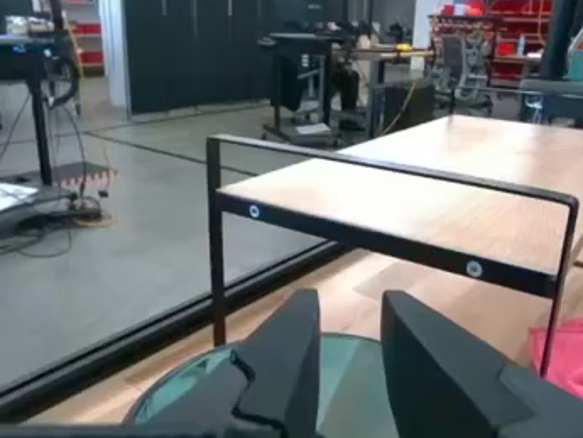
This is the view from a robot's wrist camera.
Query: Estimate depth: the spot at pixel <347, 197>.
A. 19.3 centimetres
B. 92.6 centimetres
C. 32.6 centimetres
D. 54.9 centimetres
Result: C. 32.6 centimetres
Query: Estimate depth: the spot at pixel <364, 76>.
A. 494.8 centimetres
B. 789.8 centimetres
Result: A. 494.8 centimetres
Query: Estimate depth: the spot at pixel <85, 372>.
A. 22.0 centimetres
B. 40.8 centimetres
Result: B. 40.8 centimetres
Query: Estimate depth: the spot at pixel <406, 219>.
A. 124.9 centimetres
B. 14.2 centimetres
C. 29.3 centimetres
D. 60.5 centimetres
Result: C. 29.3 centimetres
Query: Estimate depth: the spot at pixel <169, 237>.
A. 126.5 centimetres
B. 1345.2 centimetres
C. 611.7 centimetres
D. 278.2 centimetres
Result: D. 278.2 centimetres
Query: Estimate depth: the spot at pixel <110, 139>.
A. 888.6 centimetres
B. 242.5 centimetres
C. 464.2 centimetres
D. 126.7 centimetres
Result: C. 464.2 centimetres
